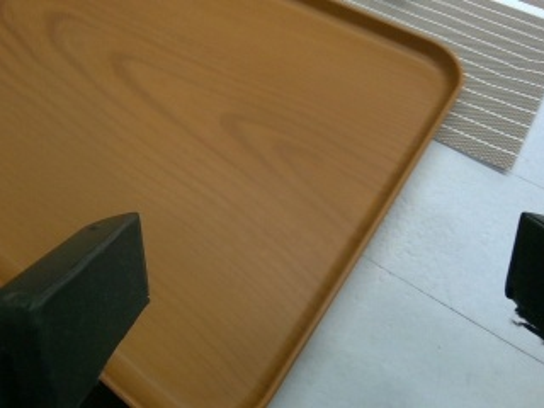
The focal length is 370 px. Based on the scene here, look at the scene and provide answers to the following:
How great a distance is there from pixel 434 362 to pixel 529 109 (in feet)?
0.563

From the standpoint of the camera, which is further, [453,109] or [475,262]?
[453,109]

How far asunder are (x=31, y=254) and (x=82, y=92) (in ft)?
0.361

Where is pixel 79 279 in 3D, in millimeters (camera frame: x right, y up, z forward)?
(-34, -13, 66)

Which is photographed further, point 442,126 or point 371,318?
point 442,126

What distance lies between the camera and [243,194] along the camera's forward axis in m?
0.204

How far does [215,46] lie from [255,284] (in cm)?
17.0

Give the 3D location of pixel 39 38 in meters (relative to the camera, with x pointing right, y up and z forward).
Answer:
(-0.165, 0.118, 0.271)

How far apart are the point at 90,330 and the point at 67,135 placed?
0.195 metres

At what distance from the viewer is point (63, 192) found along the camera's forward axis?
211 mm

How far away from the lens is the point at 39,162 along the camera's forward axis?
0.221m

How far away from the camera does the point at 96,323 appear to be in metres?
0.071

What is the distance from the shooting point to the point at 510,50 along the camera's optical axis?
0.815 ft

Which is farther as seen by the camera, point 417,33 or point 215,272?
point 417,33

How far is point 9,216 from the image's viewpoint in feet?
0.674

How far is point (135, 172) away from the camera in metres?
0.214

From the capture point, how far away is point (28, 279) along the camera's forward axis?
0.208ft

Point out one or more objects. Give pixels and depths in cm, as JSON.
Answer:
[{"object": "tray", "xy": [187, 128], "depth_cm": 22.7}, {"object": "placemat", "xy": [502, 77], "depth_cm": 23.8}]
